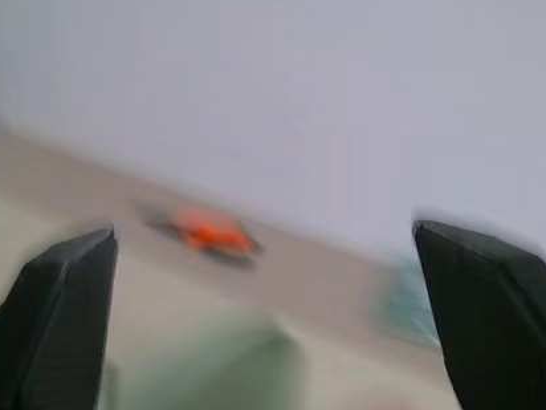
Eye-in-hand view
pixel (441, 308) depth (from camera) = 3.7 inches
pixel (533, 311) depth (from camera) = 2.7 inches
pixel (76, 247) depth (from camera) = 3.2 inches
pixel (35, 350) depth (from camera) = 2.3 inches
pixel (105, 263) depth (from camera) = 3.6 inches
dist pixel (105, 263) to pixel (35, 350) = 1.3 inches
